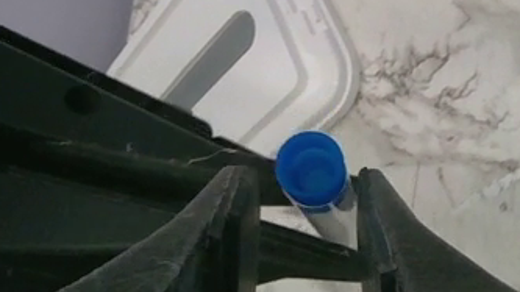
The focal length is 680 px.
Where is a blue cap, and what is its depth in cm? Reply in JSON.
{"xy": [309, 158], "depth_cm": 12.5}
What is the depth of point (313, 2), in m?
0.50
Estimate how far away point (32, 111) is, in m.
0.17
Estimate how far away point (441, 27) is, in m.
0.43
